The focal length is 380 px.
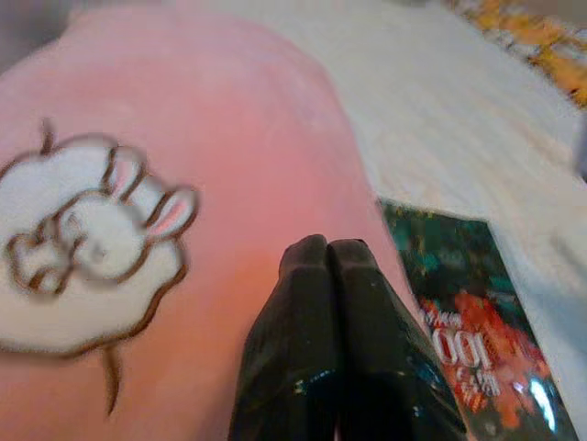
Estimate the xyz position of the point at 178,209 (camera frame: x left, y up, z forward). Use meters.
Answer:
(0.043, 0.005, 0.136)

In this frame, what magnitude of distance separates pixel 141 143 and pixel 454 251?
0.924 ft

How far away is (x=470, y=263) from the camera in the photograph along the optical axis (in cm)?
33.1

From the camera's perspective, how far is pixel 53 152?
0.136 metres

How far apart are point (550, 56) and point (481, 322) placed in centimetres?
87.4

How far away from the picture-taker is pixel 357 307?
0.067m

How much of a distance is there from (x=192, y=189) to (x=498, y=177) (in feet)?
1.433

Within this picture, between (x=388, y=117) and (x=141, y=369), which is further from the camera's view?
(x=388, y=117)

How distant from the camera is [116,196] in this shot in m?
0.131

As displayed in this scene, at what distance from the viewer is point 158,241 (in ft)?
0.415

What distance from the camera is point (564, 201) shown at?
45.9cm

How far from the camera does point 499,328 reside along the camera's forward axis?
292 millimetres

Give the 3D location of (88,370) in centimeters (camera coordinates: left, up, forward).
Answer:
(5.8, -4.2, 10.5)

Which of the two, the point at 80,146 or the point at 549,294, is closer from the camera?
the point at 80,146

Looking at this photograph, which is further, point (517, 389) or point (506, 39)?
point (506, 39)

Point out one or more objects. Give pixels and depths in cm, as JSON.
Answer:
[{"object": "rabbit drawing", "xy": [88, 238], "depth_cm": 12.1}]

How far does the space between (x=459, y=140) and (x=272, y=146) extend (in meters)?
0.413

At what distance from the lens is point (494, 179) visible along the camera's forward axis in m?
0.459
